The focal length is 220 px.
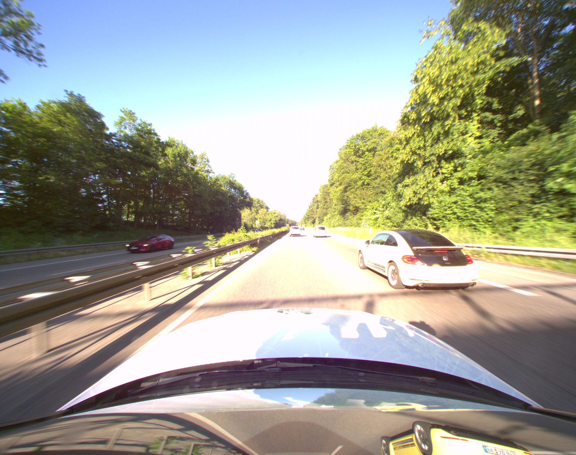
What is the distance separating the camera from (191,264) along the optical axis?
6.15 m

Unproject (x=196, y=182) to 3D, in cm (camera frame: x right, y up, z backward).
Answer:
(-1474, 670, -3323)

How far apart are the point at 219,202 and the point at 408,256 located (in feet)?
157

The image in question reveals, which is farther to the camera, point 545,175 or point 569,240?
point 545,175

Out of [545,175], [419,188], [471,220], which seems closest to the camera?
[545,175]

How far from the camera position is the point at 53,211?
60.4 ft

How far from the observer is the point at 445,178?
58.9 ft

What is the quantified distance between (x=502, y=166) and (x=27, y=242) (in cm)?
3266

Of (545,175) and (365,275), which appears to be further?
(545,175)

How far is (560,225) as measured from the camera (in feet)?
30.5

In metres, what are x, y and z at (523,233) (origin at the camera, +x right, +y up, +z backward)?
(10.51, -0.32, -9.81)

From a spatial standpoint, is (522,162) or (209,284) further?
(522,162)

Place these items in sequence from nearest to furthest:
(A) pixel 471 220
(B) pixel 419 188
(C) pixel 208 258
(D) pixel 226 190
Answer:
(C) pixel 208 258
(A) pixel 471 220
(B) pixel 419 188
(D) pixel 226 190

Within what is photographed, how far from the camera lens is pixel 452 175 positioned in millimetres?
17594

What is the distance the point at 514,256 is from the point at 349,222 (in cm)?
3777

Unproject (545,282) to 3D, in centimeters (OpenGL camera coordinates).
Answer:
(676, -148, -574)

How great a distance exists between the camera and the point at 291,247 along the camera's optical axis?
54.7ft

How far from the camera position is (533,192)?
408 inches

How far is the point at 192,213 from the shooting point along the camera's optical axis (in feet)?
133

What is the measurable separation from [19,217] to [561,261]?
32.1 meters

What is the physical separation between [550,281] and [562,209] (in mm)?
6285

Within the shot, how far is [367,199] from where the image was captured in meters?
35.3

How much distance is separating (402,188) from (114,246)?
28082 mm
